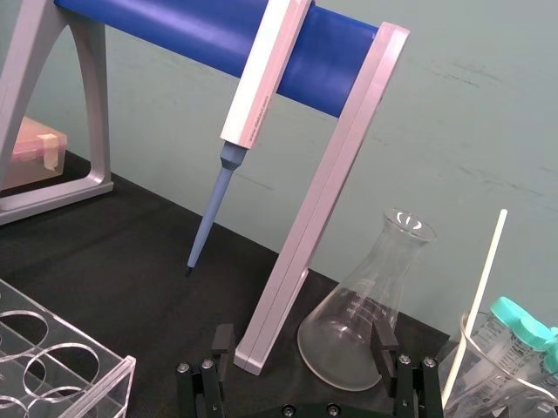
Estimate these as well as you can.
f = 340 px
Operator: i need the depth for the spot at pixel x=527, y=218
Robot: 57.0 centimeters
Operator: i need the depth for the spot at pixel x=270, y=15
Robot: 21.7 centimeters
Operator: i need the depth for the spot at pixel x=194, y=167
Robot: 77.2 centimeters
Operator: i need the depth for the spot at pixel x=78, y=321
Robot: 27.0 centimeters
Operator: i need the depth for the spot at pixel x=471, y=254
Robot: 61.8 centimeters
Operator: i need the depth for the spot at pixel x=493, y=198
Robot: 57.8 centimeters
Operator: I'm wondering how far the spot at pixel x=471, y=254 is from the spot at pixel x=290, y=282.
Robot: 49.1 centimeters
